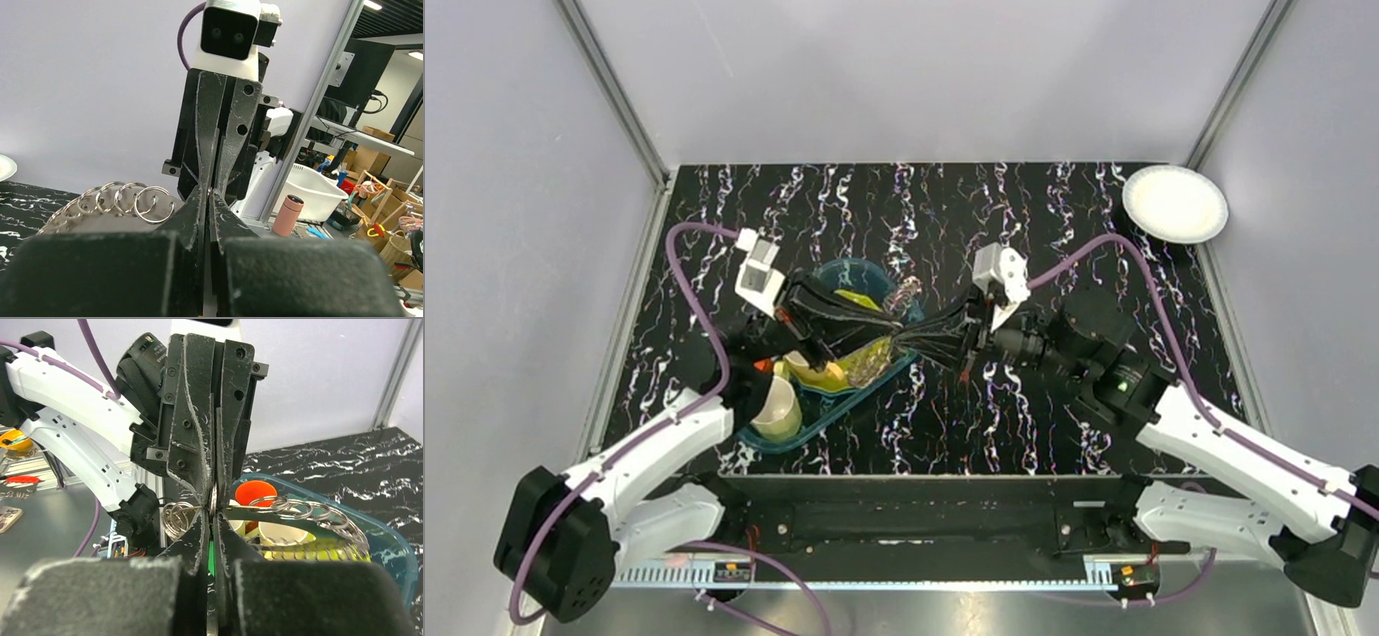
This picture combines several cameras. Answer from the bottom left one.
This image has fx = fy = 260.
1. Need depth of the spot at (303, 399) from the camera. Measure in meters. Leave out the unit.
0.761
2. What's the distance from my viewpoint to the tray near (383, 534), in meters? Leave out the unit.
0.451
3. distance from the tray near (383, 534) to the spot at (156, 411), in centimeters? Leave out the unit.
43.4
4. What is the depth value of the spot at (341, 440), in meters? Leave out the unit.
0.781
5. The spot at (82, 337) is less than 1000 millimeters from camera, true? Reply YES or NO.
YES
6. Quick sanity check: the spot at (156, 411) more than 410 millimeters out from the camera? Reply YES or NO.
NO
